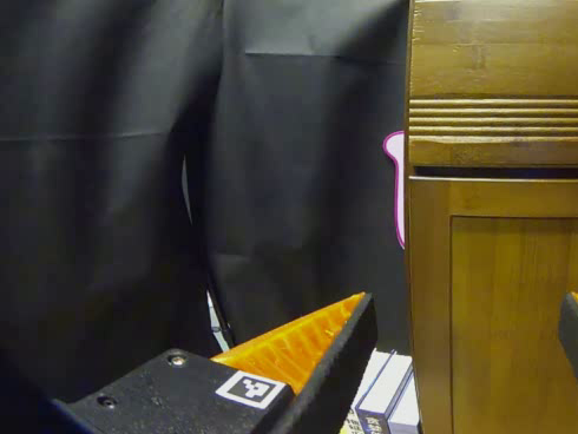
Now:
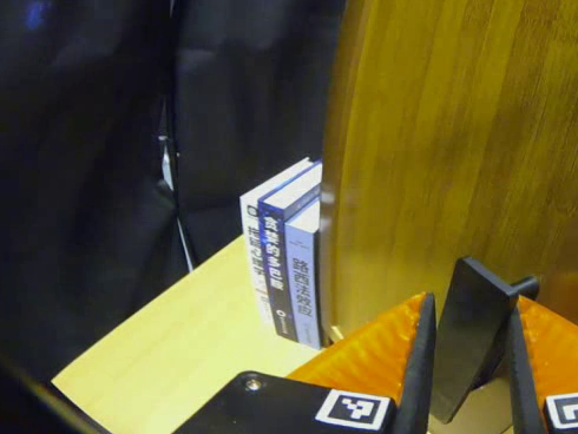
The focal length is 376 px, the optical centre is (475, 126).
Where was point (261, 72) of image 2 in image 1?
[301, 267]
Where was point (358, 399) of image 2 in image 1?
on the gripper
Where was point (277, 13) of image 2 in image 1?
[303, 207]
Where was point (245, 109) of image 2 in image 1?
[295, 302]
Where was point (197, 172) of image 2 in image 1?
hidden
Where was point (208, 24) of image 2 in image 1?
[233, 227]
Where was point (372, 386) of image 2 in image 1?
on the gripper
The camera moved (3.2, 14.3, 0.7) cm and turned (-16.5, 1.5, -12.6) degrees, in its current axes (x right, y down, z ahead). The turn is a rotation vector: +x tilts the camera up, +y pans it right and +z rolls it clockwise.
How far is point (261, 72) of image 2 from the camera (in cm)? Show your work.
In image 1: (301, 267)
Lens distortion: too large to triangulate
Depth by eye: about 58.7 cm
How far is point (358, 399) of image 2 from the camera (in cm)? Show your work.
In image 1: it moves with the camera, so can't triangulate
Depth by eye: about 6.1 cm
